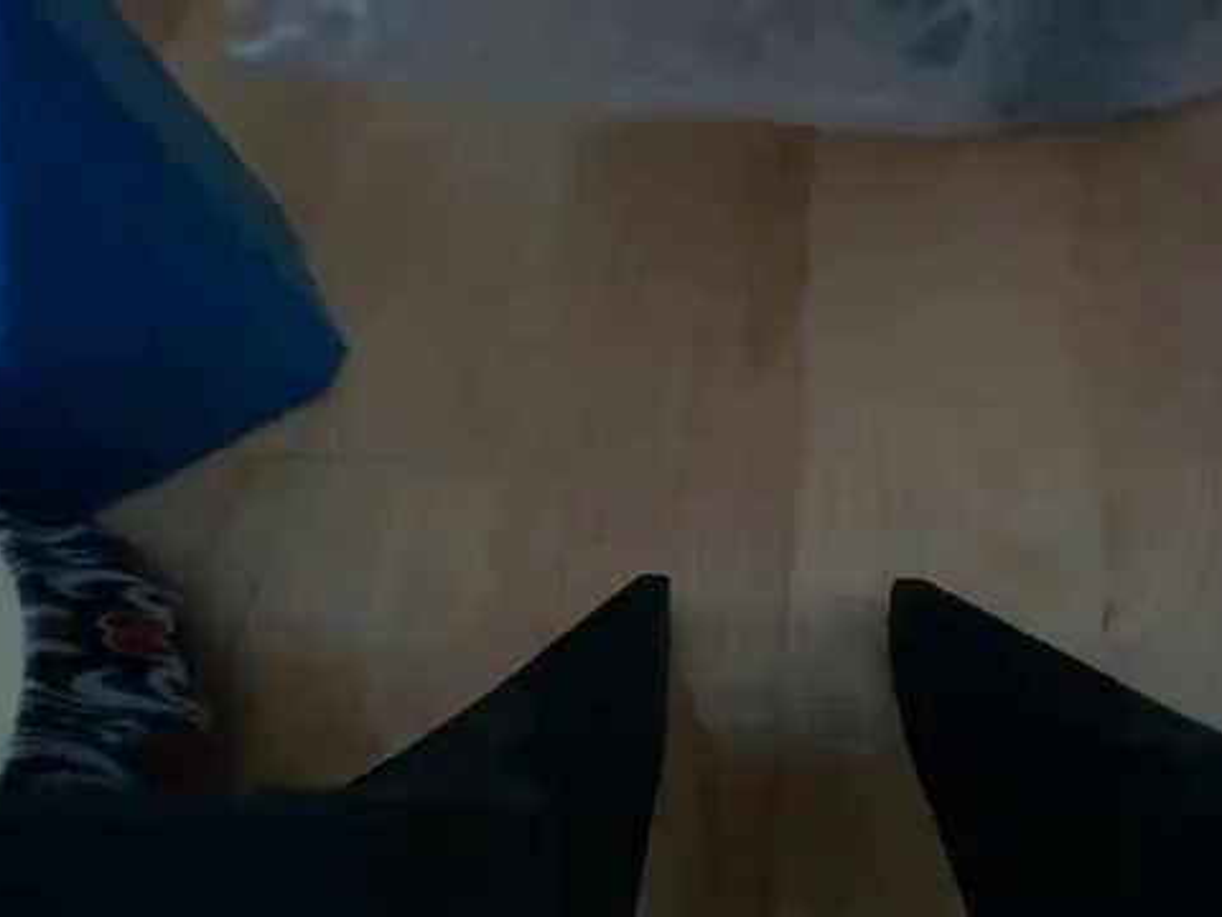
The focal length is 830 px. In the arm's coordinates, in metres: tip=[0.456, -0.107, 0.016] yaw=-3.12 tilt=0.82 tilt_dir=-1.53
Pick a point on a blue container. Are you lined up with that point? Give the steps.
Blue container: pixel (54, 281)
Spot straight below the gripper: (774, 614)
Error right in the image ≈ -0.080 m
Error up in the image ≈ 0.027 m
Image right, in the arm's axes = (cos(yaw), sin(yaw)) = (cos(-3.12), sin(-3.12)) = (-1.000, -0.022)
Image up, in the arm's axes = (-sin(yaw), cos(yaw)) = (0.022, -1.000)
Move = error right · image right + error up · image up = -0.080 · (-1.000, -0.022) + 0.027 · (0.022, -1.000) = (0.081, -0.025) m
Goal = tip + move = (0.456, -0.107) + (0.081, -0.025) = (0.537, -0.132) m
Distance to move = √(0.081² + (-0.025)²) = 0.085 m
Lined up (within 0.02 m)? 0.085 ≥ 0.02, so no
